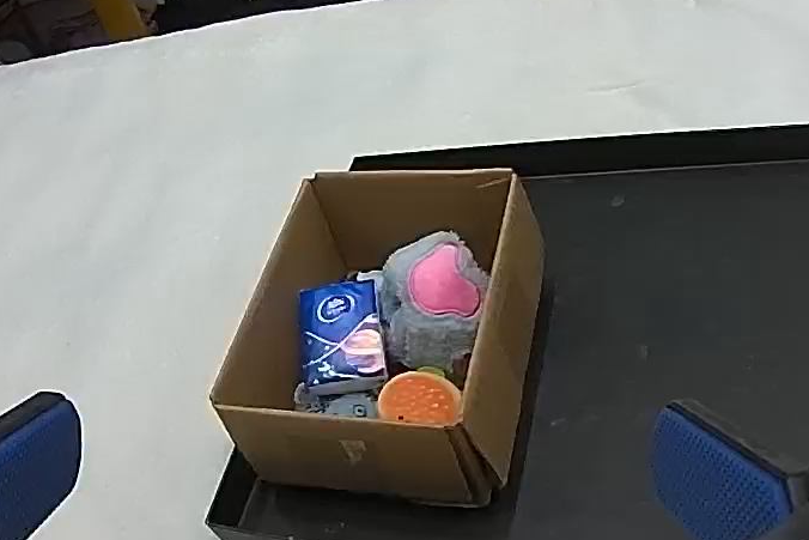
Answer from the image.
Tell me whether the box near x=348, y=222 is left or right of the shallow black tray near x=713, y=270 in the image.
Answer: left
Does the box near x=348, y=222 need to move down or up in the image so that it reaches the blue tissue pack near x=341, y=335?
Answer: down
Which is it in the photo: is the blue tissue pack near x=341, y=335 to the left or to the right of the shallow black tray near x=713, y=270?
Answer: left
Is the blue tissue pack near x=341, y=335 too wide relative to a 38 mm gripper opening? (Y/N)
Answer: Y
